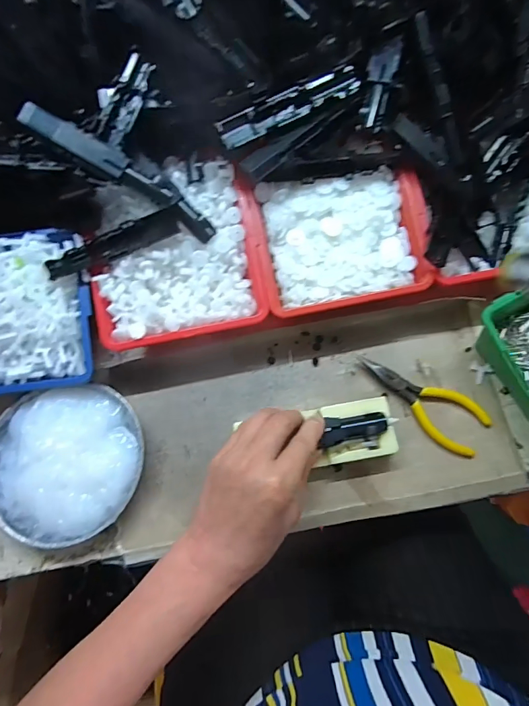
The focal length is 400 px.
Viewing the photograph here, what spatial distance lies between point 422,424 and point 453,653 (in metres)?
0.195

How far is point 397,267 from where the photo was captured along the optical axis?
0.360 meters

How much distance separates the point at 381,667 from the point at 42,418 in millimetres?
341

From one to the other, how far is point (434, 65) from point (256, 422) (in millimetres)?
321

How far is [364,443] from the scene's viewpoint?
0.340 meters

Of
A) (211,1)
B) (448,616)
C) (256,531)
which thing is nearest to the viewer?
(256,531)

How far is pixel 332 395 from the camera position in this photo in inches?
15.01

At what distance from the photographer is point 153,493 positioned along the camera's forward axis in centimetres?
36.1

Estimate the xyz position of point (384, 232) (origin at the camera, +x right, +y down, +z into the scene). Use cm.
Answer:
(10.9, -10.9, 36.7)

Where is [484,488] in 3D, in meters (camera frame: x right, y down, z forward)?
(0.194, 0.119, 0.355)

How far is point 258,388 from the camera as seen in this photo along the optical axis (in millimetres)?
381

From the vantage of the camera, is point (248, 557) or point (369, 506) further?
point (369, 506)

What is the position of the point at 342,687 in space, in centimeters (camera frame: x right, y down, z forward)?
(5.8, 25.1, 30.3)

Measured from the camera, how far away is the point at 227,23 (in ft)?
1.055

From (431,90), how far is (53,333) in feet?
1.239

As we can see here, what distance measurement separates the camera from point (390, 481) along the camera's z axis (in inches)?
13.77

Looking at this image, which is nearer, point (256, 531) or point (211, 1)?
point (256, 531)

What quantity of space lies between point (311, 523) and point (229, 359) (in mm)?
168

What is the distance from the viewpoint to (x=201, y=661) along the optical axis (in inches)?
16.91

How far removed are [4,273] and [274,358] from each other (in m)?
0.247

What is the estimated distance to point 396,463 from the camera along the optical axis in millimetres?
354

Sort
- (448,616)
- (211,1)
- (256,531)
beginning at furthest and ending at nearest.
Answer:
(448,616) → (211,1) → (256,531)

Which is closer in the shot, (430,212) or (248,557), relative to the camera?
(248,557)
